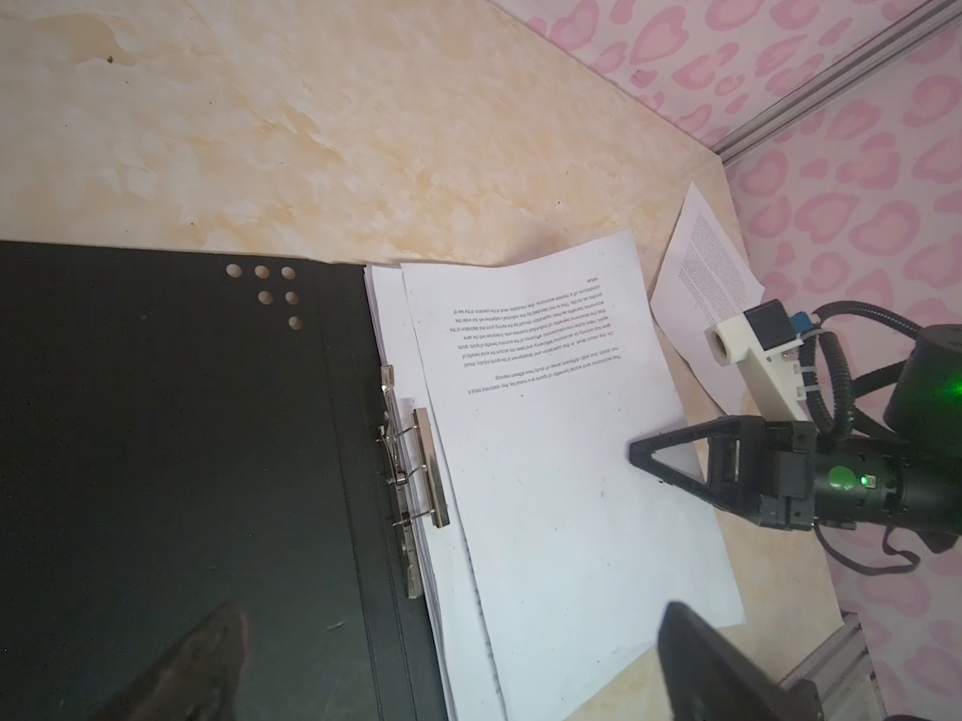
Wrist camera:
- the metal spine clip left-right offset: left 0.9 inches
- the paper located at [593, 543] sideways correction: right 4.7 inches
- gripper advance to level with the paper located at [593, 543]: 7.6 inches
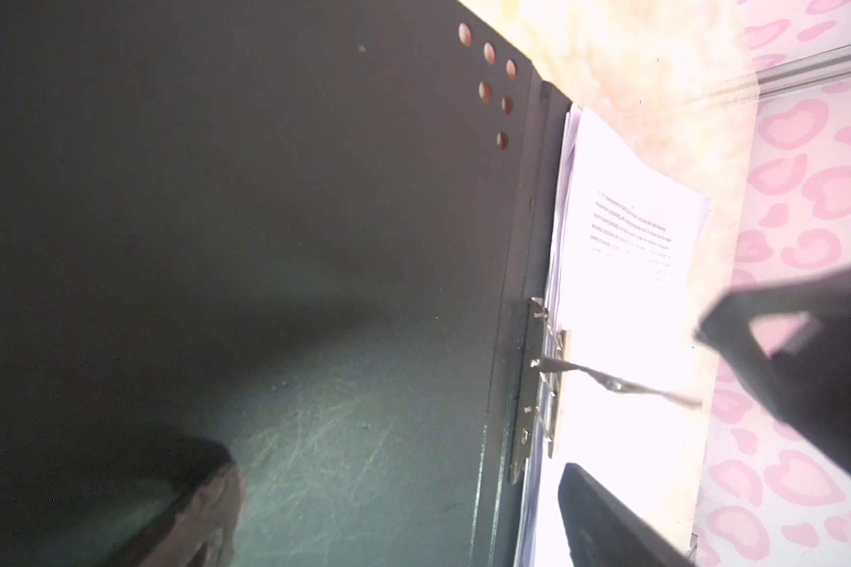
- the paper located at [630, 220] left-right offset: right 7.2 inches
- gripper advance to level with the paper located at [630, 220]: 7.4 inches
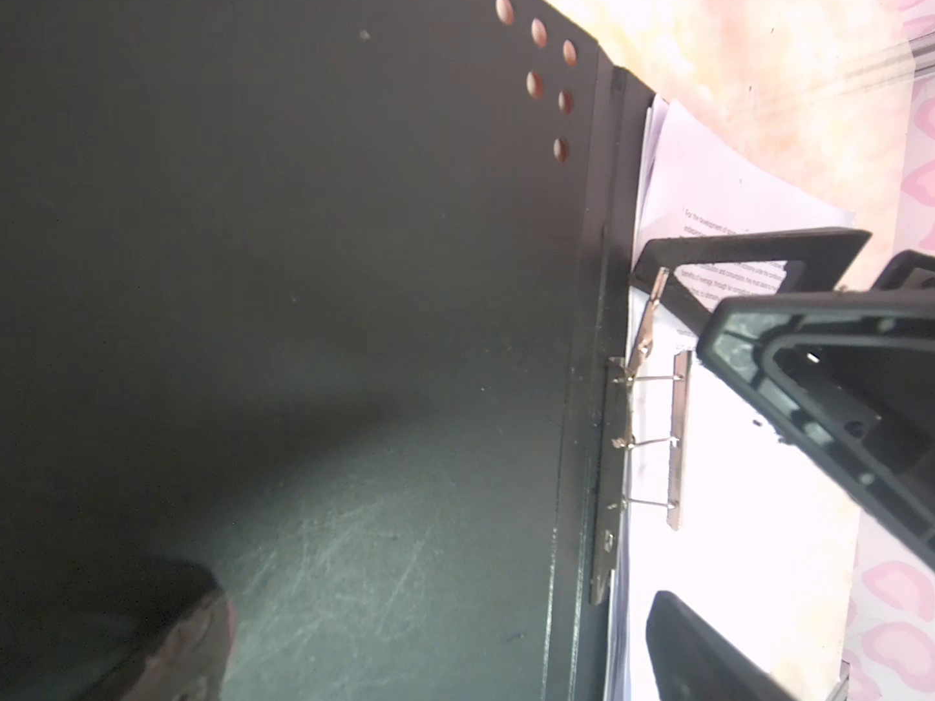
- the paper located at [736, 560] left-right offset: right 7.8 inches
- gripper advance to level with the paper located at [736, 560]: 5.3 inches
